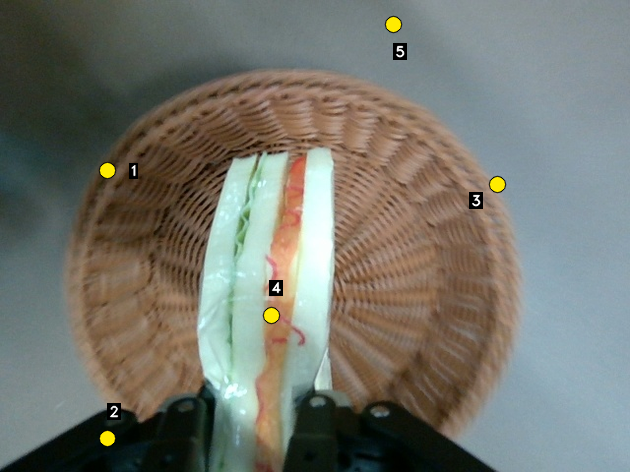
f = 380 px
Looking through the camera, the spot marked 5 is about 26 centimetres away.
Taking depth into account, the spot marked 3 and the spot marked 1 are 27 centimetres apart.
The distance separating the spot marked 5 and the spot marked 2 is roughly 28 centimetres.
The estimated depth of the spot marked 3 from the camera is 28 centimetres.
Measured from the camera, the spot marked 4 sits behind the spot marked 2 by 3 centimetres.
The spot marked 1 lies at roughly 23 centimetres from the camera.
